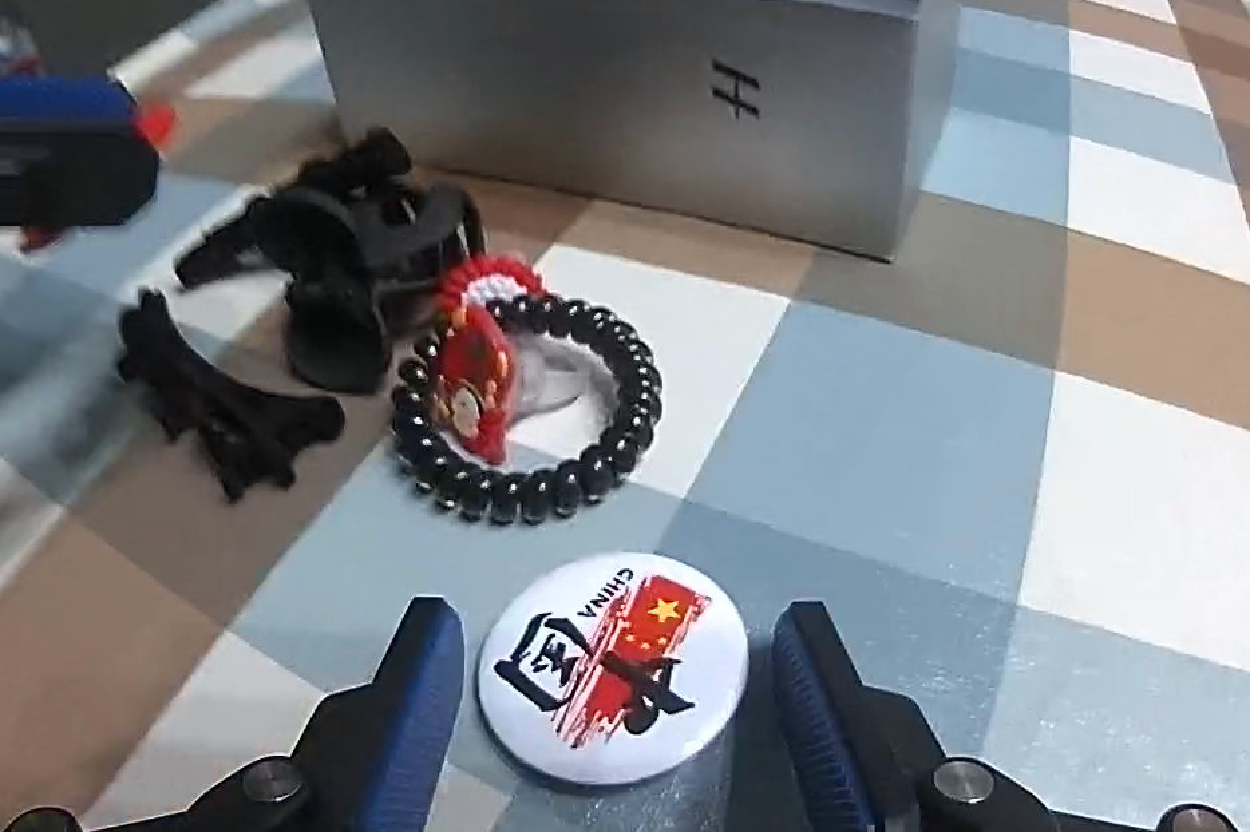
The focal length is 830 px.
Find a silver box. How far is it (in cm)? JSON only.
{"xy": [735, 66], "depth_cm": 17.9}
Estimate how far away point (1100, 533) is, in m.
0.136
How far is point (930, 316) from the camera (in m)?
0.182
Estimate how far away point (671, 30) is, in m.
0.179
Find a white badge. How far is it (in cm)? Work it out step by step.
Position in the image: (616, 662)
Edges: (478, 669), (746, 669)
Apparent size = 746 - 478 = 268 px
Real size ≈ 4.1 cm
Distance from the camera = focal length · real size / apparent size = 830 · 4.1 / 268 = 12.7 cm
